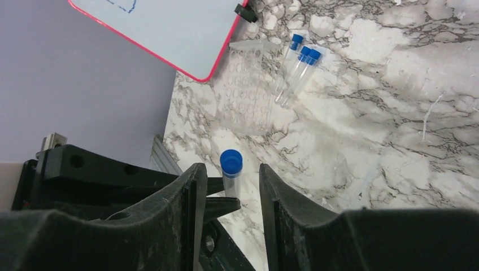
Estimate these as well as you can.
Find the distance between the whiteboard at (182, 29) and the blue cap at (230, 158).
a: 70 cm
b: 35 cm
b
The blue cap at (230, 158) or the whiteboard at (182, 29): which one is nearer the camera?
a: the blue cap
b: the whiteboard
a
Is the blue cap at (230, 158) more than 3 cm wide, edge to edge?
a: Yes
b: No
b
